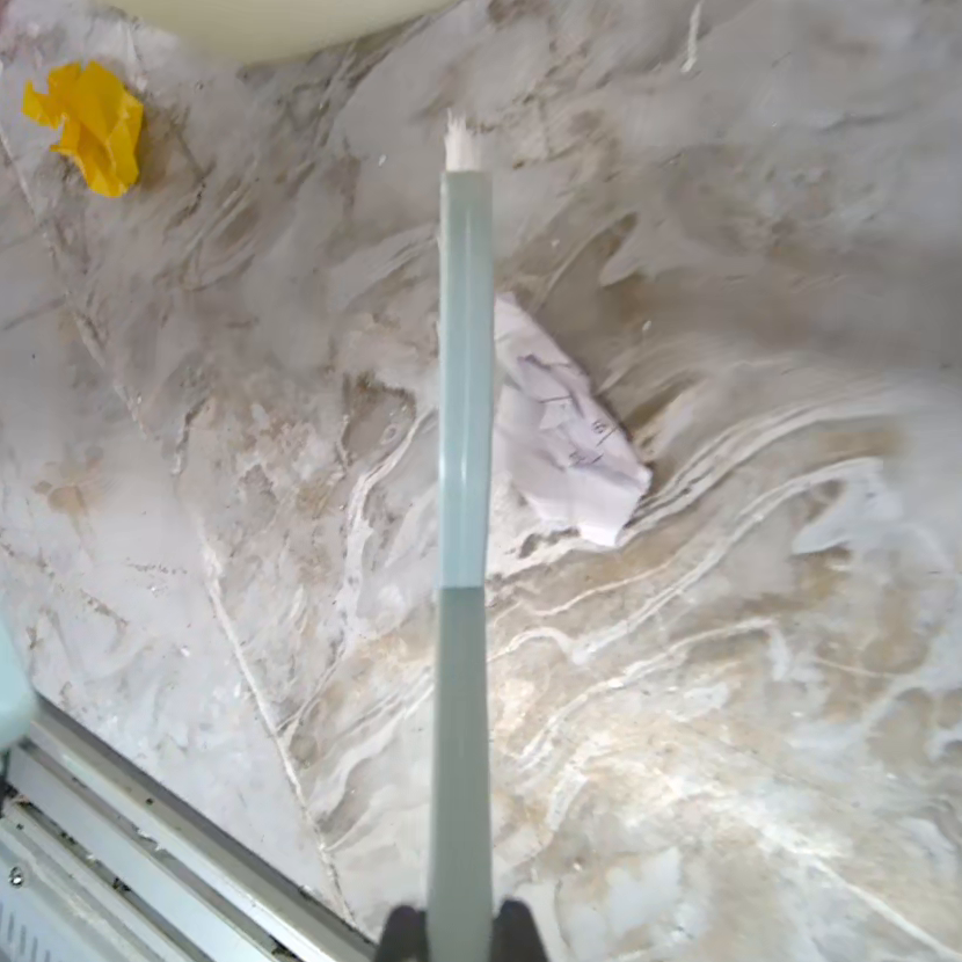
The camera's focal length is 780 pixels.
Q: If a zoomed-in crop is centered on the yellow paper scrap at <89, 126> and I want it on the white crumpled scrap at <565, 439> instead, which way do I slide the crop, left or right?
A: right
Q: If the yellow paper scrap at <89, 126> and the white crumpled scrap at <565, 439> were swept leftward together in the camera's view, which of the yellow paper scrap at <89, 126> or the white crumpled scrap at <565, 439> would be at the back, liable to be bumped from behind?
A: the white crumpled scrap
